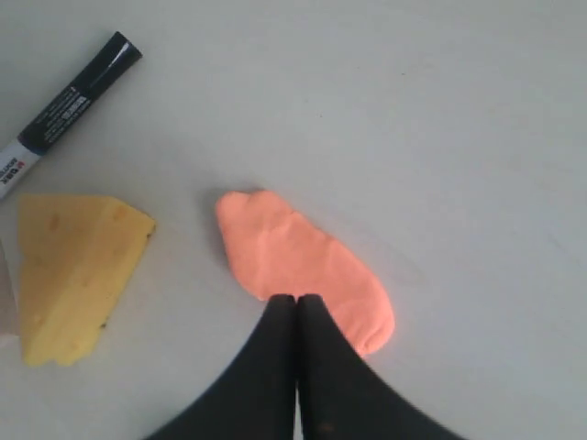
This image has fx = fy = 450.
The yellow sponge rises 3.5 cm from the table.
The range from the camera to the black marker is 25.0 cm.
